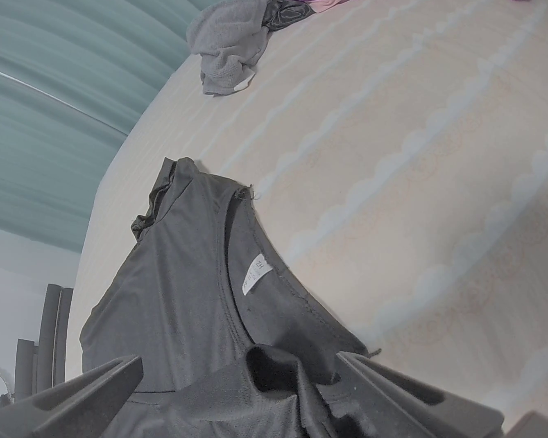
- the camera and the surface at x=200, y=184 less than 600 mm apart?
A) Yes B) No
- A) Yes
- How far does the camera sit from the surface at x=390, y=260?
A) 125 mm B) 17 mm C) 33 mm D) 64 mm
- A) 125 mm
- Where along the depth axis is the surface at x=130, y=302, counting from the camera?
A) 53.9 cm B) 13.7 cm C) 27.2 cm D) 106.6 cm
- C) 27.2 cm
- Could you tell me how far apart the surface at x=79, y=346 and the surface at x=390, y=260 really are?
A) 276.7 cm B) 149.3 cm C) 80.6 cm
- C) 80.6 cm
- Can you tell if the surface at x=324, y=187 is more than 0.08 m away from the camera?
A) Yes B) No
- A) Yes
